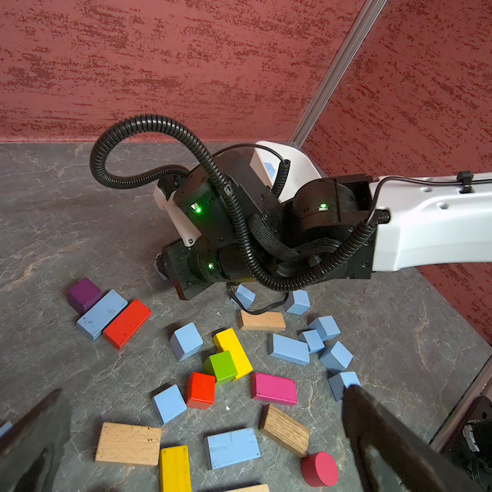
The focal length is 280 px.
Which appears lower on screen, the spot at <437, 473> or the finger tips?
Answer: The spot at <437, 473>
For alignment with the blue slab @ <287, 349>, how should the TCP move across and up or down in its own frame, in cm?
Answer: Right 12.2 centimeters and down 23.0 centimeters
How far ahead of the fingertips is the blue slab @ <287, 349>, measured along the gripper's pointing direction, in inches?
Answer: 9.4 inches
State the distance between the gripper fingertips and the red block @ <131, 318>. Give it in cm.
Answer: 29.0 centimeters
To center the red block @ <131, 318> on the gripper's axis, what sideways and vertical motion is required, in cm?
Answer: Left 9.8 centimeters and down 15.9 centimeters
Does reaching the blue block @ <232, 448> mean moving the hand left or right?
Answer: Right
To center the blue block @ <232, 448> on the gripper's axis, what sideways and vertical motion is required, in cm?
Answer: Right 3.0 centimeters and down 24.5 centimeters
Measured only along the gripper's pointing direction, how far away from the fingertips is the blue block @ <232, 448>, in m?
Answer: 0.118 meters
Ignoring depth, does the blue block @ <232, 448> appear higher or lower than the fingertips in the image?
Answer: Lower
